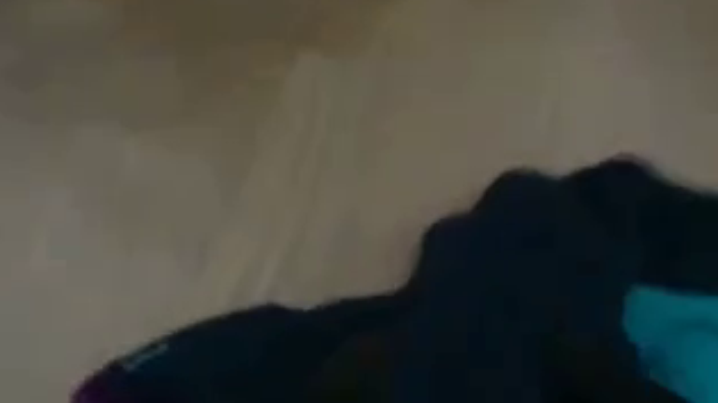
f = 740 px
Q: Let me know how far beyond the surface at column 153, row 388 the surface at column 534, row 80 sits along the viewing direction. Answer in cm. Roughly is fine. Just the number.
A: 4
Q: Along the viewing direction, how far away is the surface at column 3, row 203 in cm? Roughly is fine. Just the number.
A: 19
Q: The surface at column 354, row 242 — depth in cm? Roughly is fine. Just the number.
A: 19
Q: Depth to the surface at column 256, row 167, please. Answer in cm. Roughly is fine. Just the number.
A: 19
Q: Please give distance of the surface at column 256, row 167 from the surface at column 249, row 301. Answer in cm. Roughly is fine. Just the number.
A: 4
